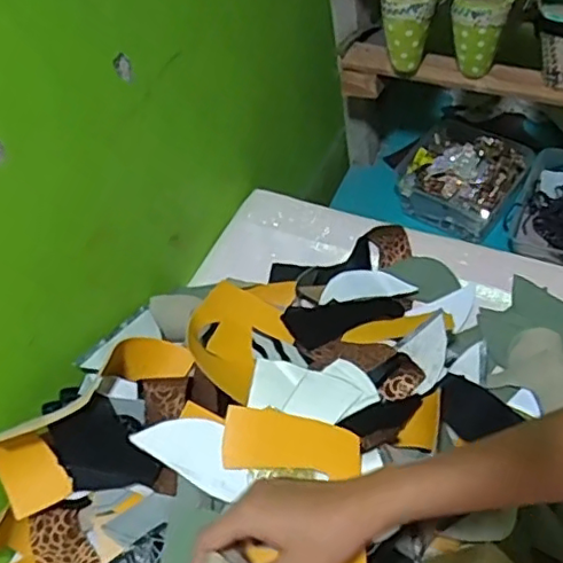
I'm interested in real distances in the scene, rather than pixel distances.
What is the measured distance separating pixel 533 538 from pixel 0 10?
0.587m

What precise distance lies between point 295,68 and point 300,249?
290 mm

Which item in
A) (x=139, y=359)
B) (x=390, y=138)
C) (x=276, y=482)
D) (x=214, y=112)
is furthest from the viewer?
(x=390, y=138)

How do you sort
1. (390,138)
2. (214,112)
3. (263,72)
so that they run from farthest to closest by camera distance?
(390,138), (263,72), (214,112)

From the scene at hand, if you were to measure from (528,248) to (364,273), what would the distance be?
256 mm

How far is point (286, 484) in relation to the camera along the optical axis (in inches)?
17.60

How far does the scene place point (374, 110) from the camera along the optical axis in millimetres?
988

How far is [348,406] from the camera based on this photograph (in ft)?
1.796

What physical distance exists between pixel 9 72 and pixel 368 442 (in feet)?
1.278

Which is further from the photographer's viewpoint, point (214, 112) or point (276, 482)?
point (214, 112)

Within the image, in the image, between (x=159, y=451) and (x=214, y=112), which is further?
(x=214, y=112)

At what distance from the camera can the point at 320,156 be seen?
1011 millimetres

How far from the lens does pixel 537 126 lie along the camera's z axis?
1.064m

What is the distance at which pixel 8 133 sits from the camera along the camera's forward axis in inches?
20.38

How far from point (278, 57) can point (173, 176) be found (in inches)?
10.81

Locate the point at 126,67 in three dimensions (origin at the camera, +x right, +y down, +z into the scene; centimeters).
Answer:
(-13.1, -18.4, 59.2)

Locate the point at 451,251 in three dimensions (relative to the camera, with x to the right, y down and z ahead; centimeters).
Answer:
(19.4, -3.4, 73.8)

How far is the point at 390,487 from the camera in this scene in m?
0.421

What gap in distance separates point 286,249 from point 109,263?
8.40 inches

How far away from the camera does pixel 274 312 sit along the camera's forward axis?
2.114ft

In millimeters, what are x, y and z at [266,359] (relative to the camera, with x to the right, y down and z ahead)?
(-12, 70, 594)

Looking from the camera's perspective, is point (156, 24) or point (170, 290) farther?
point (170, 290)

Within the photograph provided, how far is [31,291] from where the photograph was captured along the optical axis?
58.2 cm
